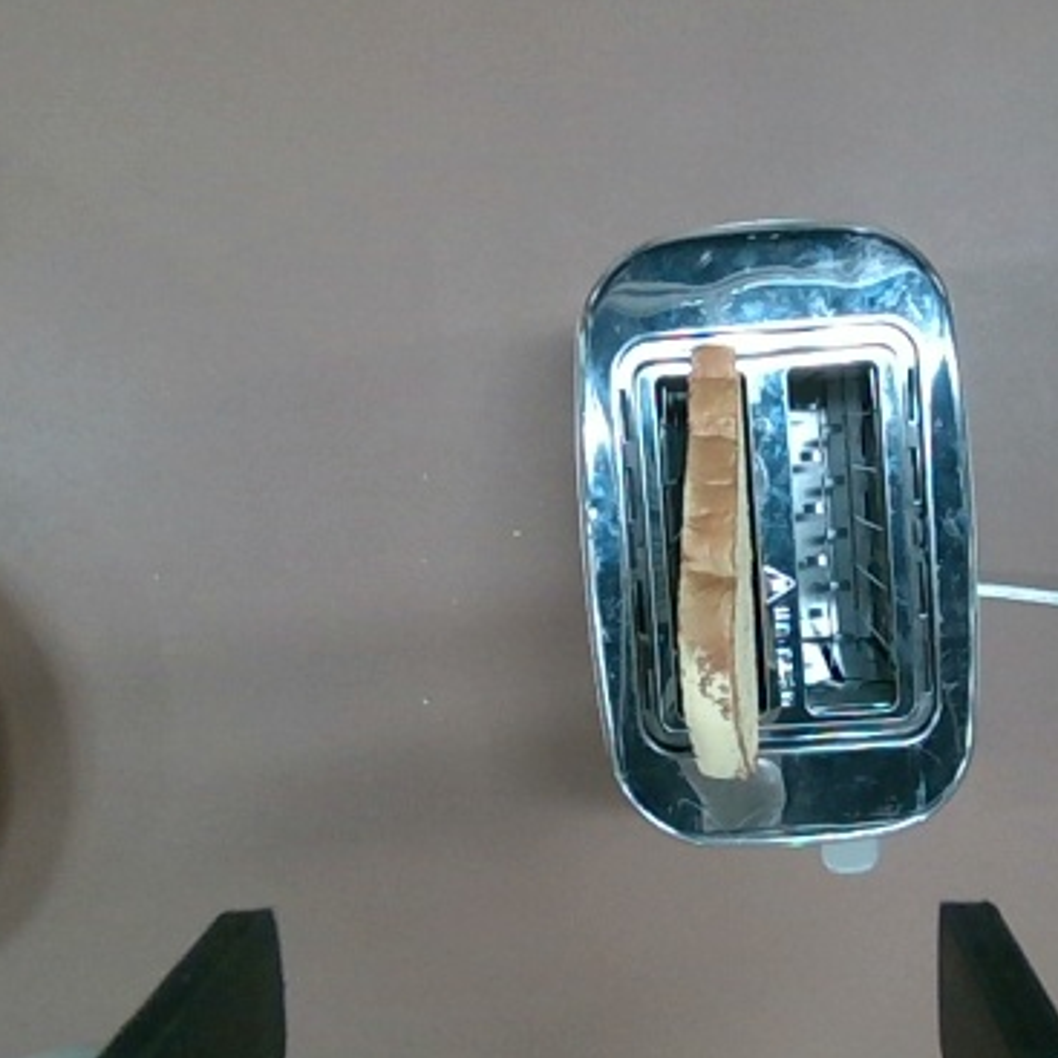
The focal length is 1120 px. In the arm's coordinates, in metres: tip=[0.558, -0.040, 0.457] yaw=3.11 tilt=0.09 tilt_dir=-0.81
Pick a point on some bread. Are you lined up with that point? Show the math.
Bread: at (719, 673)
Going straight down, the gripper lands at: (682, 672)
Offset right in the picture ≈ 0.012 m
Offset up in the picture ≈ 0.000 m
Picture right, in the arm's axes = (cos(yaw), sin(yaw)) = (cos(3.11), sin(3.11)) = (-1.000, 0.032)
Picture up, in the arm's axes = (-sin(yaw), cos(yaw)) = (-0.032, -1.000)
Move = offset right × picture right + offset up × picture up = 0.012 × (-1.000, 0.032) + 0.000 × (-0.032, -1.000) = (-0.012, 0.000) m
Goal = tip + move = (0.558, -0.040) + (-0.012, 0.000) = (0.546, -0.040) m
Length of the move = √((-0.012)² + 0.000²) = 0.012 m
Lined up (within 0.02 m)? 0.012 < 0.02, so yes
